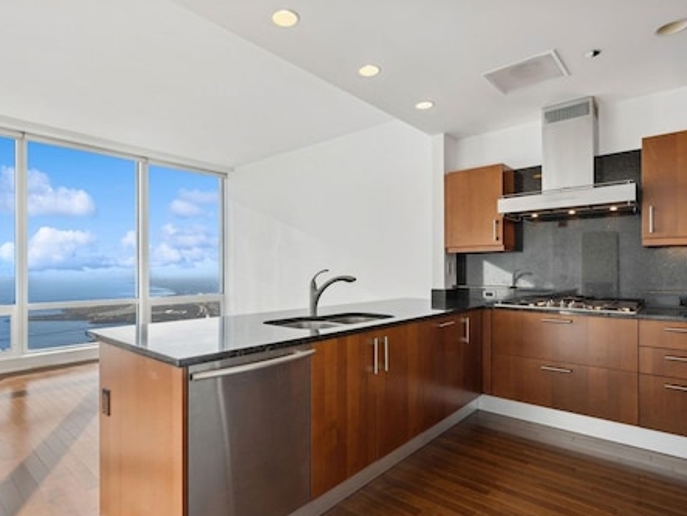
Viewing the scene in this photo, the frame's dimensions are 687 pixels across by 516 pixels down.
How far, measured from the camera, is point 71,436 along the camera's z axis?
2710mm

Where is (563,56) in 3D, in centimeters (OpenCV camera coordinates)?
(133, -122, 264)

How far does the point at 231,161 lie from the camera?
6.23 metres

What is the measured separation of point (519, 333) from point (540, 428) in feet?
2.33

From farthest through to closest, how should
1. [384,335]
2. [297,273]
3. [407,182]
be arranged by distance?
[297,273] > [407,182] > [384,335]

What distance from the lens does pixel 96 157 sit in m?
5.19

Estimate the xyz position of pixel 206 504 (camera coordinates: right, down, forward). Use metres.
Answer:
(-0.48, 0.85, 1.38)

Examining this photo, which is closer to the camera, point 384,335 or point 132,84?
point 384,335

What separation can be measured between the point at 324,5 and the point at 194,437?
1992 mm

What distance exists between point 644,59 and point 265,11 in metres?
2.34

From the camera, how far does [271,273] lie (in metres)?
5.92

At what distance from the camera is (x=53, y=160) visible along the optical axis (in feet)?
15.6

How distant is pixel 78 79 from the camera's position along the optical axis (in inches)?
132

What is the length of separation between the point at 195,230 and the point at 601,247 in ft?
17.2

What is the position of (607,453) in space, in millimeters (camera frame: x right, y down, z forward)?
(1686, 1260, 2773)

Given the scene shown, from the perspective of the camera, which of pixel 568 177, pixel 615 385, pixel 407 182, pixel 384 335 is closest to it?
pixel 384 335

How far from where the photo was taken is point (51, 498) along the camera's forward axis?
1.97 m

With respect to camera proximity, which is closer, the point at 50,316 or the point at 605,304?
the point at 605,304

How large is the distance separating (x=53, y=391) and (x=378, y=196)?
3.85 m

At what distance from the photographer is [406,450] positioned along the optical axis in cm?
260

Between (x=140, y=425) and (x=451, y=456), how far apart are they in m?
1.96

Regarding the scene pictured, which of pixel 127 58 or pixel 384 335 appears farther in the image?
pixel 127 58

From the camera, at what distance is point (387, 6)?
2066mm
